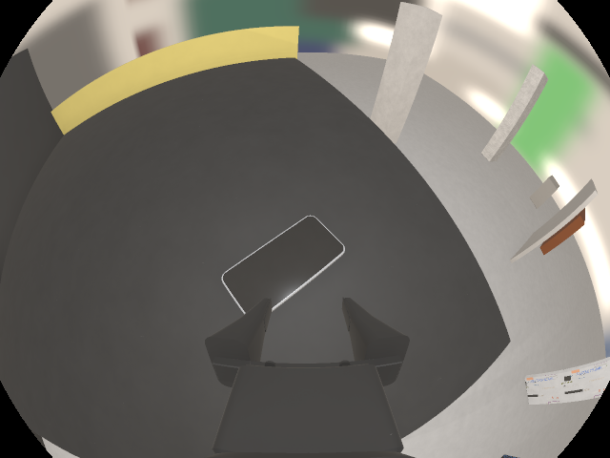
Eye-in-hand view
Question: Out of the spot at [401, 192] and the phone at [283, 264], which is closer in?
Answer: the phone at [283, 264]

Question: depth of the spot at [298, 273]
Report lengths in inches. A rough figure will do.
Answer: 9 in

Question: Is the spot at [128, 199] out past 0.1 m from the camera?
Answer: yep

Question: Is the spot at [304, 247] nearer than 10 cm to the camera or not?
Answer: nope

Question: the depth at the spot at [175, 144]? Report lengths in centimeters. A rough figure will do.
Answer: 37 cm

